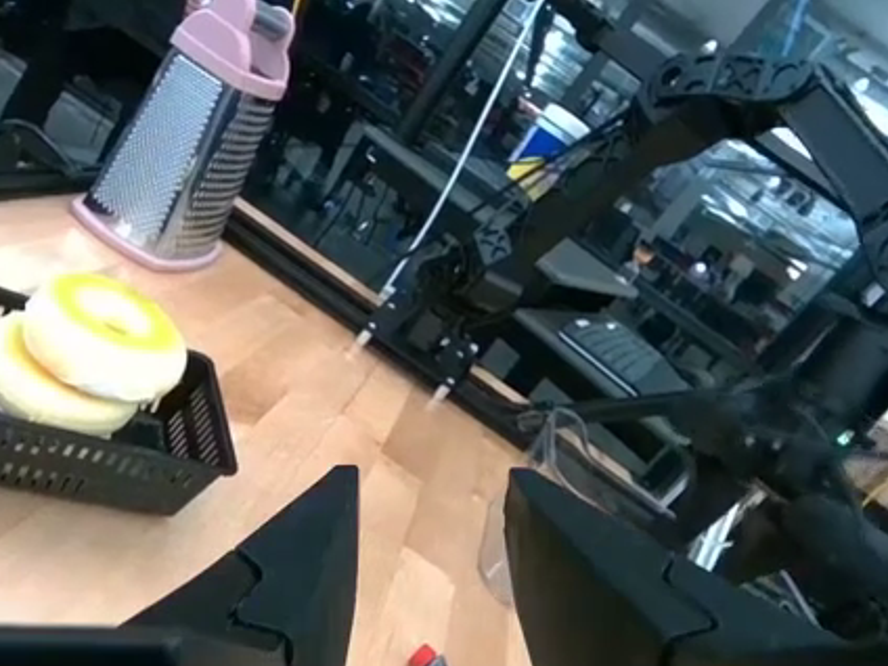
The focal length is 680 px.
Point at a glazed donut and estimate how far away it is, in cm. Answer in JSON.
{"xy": [101, 336], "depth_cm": 32.7}
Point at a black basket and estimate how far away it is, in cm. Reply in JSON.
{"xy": [139, 472], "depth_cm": 35.0}
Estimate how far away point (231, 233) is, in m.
0.800
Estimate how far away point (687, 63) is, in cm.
57.8
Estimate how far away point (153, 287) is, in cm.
60.3
